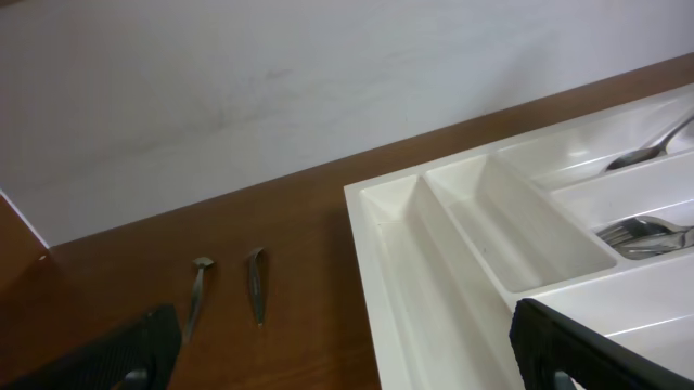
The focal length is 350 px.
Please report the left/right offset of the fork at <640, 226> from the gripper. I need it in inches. For the fork at <640, 226>: 9.9 in right.
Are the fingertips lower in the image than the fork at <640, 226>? Yes.
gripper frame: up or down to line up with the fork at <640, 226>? It's down.
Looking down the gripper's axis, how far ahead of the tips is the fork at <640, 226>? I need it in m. 0.186 m along the approach axis.
